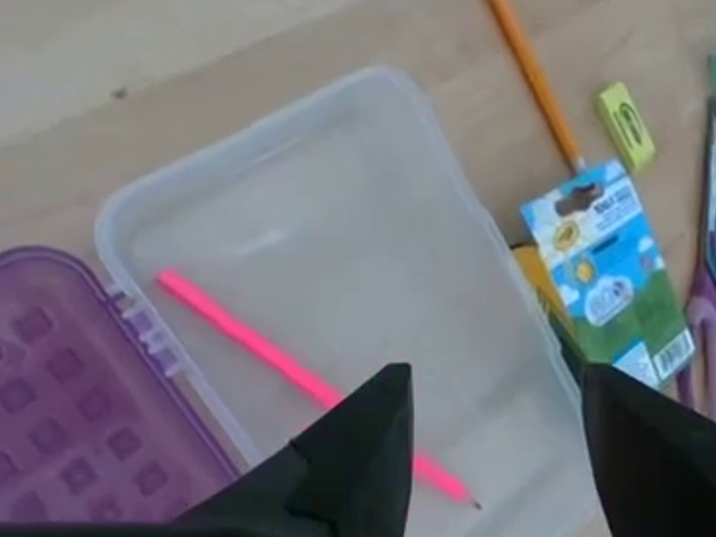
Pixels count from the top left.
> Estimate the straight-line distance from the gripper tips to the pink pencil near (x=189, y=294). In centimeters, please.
16.2 cm
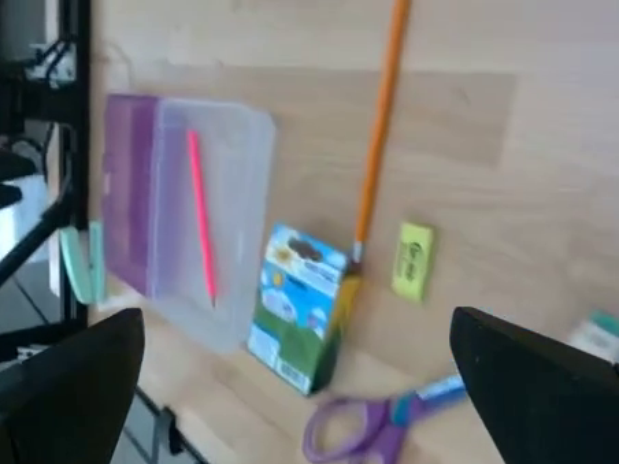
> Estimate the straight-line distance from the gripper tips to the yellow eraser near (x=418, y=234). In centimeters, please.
18.9 cm
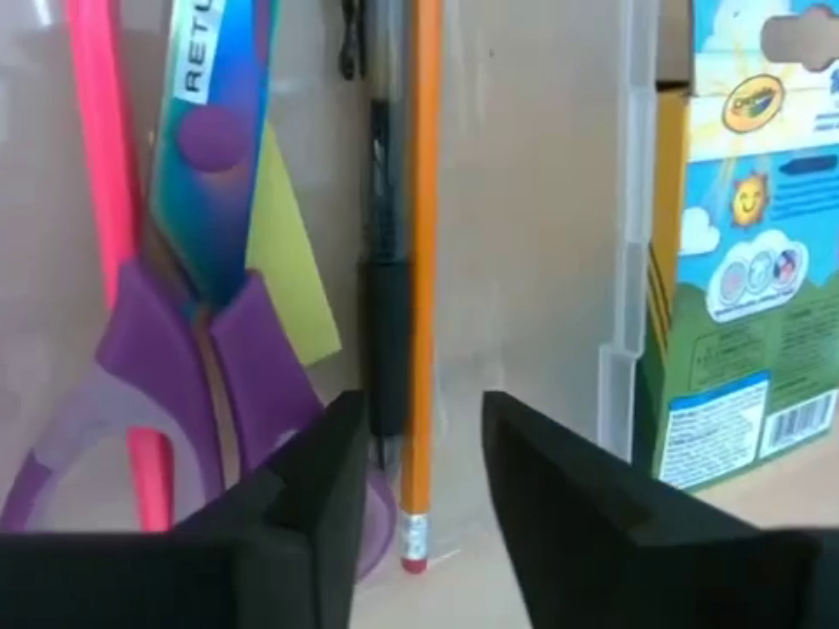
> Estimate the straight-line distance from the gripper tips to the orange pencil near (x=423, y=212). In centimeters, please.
4.1 cm
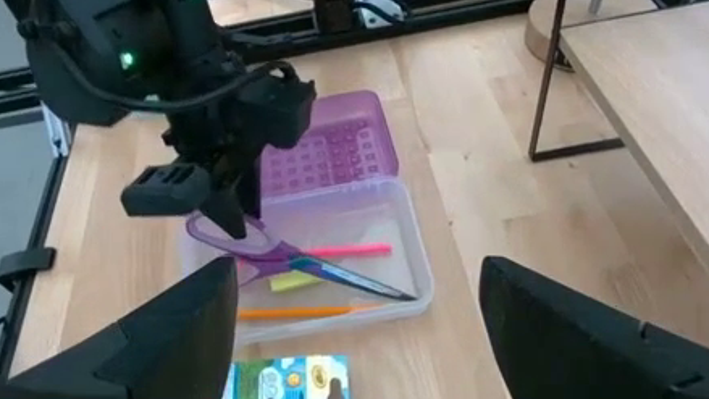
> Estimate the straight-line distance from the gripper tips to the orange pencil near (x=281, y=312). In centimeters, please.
36.0 cm
